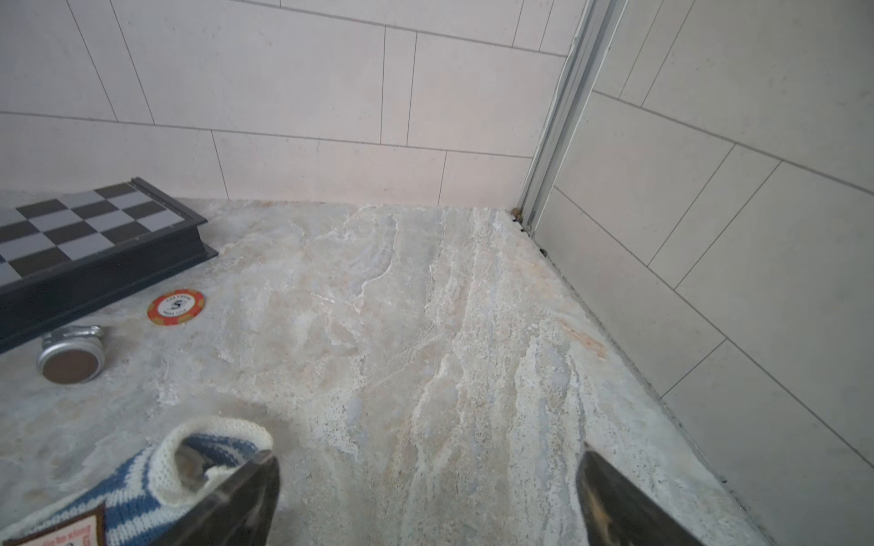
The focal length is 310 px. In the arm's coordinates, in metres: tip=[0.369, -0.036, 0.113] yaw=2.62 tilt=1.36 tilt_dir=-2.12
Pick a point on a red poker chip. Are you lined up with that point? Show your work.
Red poker chip: pixel (177, 305)
Spot straight below the gripper: below the picture
Offset right in the picture: about -0.197 m
Offset up in the picture: about 0.161 m
Picture right, in the arm's axes = (cos(yaw), sin(yaw)) = (cos(2.62), sin(2.62)) = (-0.867, 0.498)
Picture up, in the arm's axes = (-sin(yaw), cos(yaw)) = (-0.498, -0.867)
Move = offset right * picture right + offset up * picture up = -0.197 * (-0.867, 0.498) + 0.161 * (-0.498, -0.867) = (0.091, -0.238) m
New position = tip + move = (0.369, -0.036) + (0.091, -0.238) = (0.460, -0.274) m
Length of the move = sqrt(0.091^2 + (-0.238)^2) = 0.255 m
Lined up (within 0.02 m)? 0.255 >= 0.02, so no
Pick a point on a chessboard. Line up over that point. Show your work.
Chessboard: pixel (92, 245)
Spot straight below the gripper: below the picture
Offset right in the picture: about -0.263 m
Offset up in the picture: about 0.183 m
Picture right, in the arm's axes = (cos(yaw), sin(yaw)) = (cos(2.62), sin(2.62)) = (-0.867, 0.498)
Picture up, in the arm's axes = (-sin(yaw), cos(yaw)) = (-0.498, -0.867)
Move = offset right * picture right + offset up * picture up = -0.263 * (-0.867, 0.498) + 0.183 * (-0.498, -0.867) = (0.137, -0.290) m
New position = tip + move = (0.369, -0.036) + (0.137, -0.290) = (0.506, -0.326) m
Length of the move = sqrt(0.137^2 + (-0.290)^2) = 0.321 m
Lined up before moving (within 0.02 m)? 0.321 >= 0.02, so no
